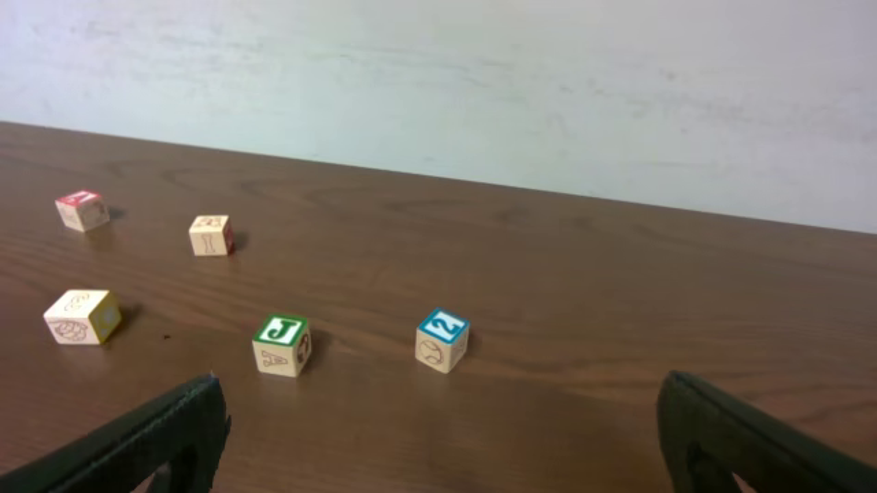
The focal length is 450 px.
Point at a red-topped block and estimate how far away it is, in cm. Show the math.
Position in the image: (82, 207)
Edges: (76, 192), (89, 231)
Span in the image = sqrt((89 - 76)^2 + (231 - 192)^2) = 41 px
Physical span: about 4.1 cm
Depth = focal length * physical span / span in the image = 450 * 4.1 / 41 = 45.0 cm
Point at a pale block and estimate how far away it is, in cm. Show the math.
Position in the image: (82, 315)
Edges: (82, 289), (82, 344)
Span in the image = 344 - 289 = 55 px
Physical span: about 4.0 cm
Depth = focal length * physical span / span in the image = 450 * 4.0 / 55 = 32.7 cm
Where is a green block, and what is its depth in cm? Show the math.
Position in the image: (282, 347)
Edges: (252, 343), (311, 349)
Span in the image = sqrt((311 - 252)^2 + (349 - 343)^2) = 59 px
Physical span: about 4.2 cm
Depth = focal length * physical span / span in the image = 450 * 4.2 / 59 = 32.0 cm
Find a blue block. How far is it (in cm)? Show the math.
Position in the image: (443, 334)
Edges: (428, 366), (454, 315)
Span in the image = sqrt((454 - 428)^2 + (366 - 315)^2) = 57 px
Physical span: about 4.3 cm
Depth = focal length * physical span / span in the image = 450 * 4.3 / 57 = 33.9 cm
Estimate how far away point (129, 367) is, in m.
0.313
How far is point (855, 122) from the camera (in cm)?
52.3
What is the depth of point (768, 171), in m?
0.566
